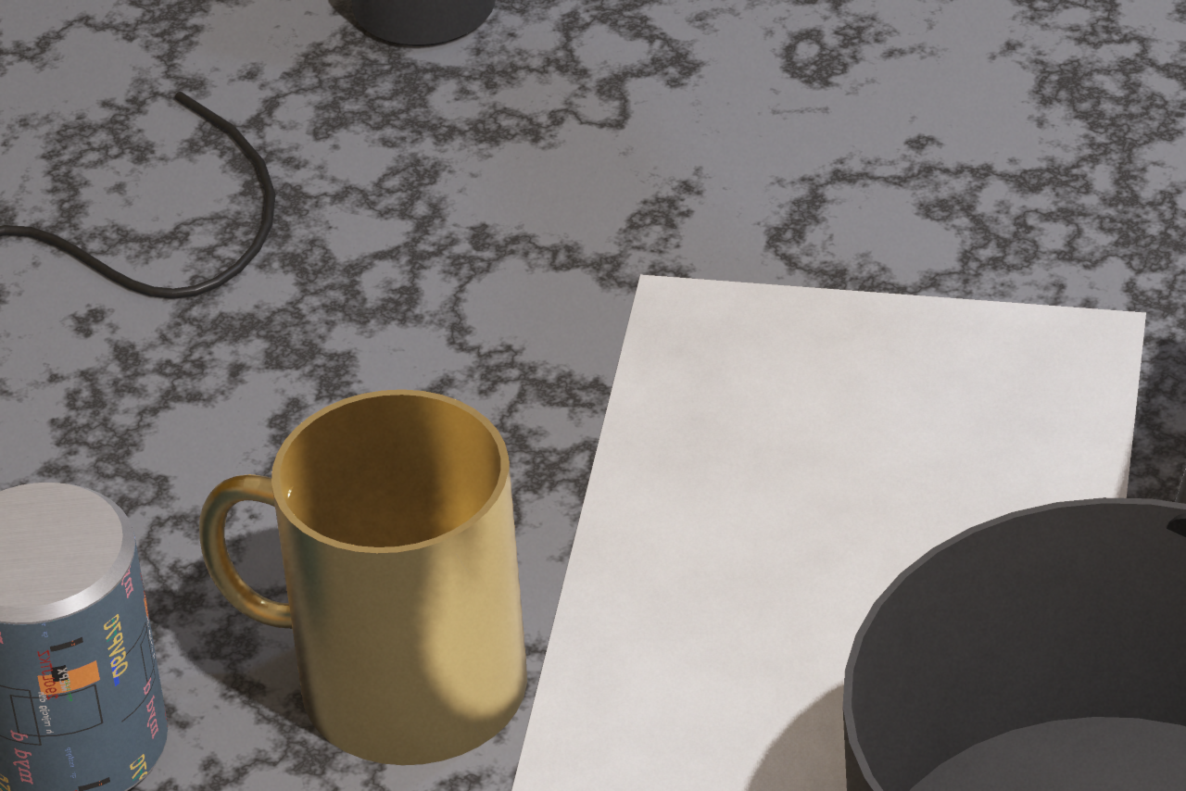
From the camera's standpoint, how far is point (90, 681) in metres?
1.486

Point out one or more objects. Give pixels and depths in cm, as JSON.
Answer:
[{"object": "mug", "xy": [391, 613], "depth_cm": 148.4}]

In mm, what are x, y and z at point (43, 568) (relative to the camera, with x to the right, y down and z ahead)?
(-203, 64, 1473)

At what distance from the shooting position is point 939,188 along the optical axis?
178.1cm

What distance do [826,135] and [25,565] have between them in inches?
19.56

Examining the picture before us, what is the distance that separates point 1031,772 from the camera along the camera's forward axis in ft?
4.971

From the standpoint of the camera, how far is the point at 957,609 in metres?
1.474

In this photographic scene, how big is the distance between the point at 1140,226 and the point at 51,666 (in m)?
0.550

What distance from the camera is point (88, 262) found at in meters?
1.767

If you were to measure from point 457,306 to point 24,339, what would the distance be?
0.618ft

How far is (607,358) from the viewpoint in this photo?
170.8 cm

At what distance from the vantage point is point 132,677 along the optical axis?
1503 mm

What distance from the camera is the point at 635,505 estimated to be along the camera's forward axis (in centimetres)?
164.0

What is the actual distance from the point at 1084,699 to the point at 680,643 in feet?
0.534

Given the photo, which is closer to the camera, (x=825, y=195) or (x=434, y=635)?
(x=434, y=635)

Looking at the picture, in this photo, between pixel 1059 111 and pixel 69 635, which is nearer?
pixel 69 635

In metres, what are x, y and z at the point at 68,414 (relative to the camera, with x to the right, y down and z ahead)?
(-0.223, 0.008, 1.699)
